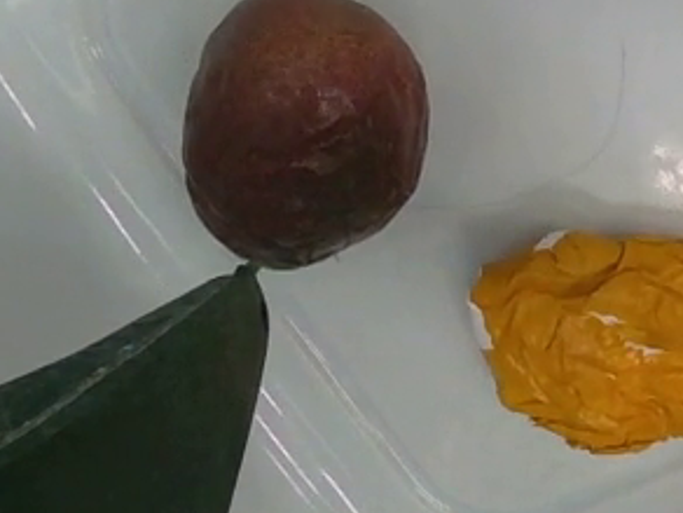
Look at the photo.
Q: What's the distance to point [195, 425] from the camera position? Use a full sentence.
A: The z-distance from the camera to point [195, 425] is 13.2 centimeters.
Q: between point [78, 380] and point [391, 387] which is further from camera
Use a full sentence.
A: Between point [78, 380] and point [391, 387], the more distant from the lens is point [391, 387].
Q: Note to self: check how much farther point [377, 317] is from the camera than point [677, 85]. Use a full sentence.
A: Measured from the camera, point [377, 317] sits behind point [677, 85] by 4.9 centimeters.
Q: What is the distance between the camera and point [583, 502]? Use a full sentence.
A: In camera coordinates, point [583, 502] has a depth of 28.6 centimeters.
Q: what depth is point [485, 352] at
Use a full sentence.
A: In camera coordinates, point [485, 352] has a depth of 25.5 centimeters.
